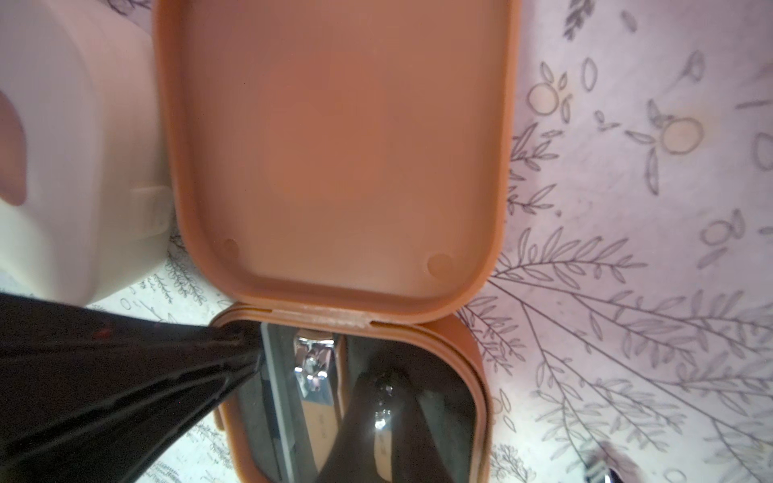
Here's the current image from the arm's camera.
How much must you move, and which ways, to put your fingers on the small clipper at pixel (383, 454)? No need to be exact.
0 cm to the left, 3 cm down and 0 cm back.
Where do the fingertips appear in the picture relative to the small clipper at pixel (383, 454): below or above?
Above.
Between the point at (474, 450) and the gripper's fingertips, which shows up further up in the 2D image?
The gripper's fingertips.
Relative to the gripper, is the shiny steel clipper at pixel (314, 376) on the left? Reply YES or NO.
YES
